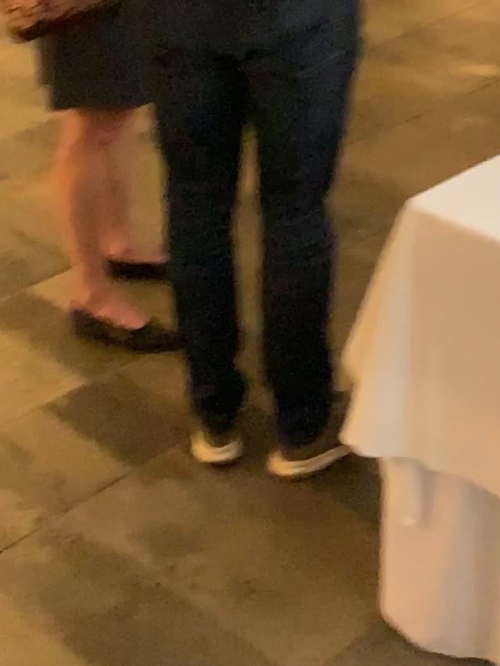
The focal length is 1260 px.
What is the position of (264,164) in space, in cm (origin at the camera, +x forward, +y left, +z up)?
(215, -2, 29)

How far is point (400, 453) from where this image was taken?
187cm

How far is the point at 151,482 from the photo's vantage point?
238 centimetres

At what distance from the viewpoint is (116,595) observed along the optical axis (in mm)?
2123

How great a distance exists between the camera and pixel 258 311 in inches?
89.3

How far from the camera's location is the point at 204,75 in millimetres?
2224

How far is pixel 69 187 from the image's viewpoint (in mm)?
3451

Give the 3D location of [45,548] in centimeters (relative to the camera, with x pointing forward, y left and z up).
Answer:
(223, 35, -37)

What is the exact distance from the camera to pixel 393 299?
1.80 metres

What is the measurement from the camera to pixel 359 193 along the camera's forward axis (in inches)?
85.4

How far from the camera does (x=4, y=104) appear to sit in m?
4.14

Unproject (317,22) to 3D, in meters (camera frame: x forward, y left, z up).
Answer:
(1.90, -0.10, 0.48)
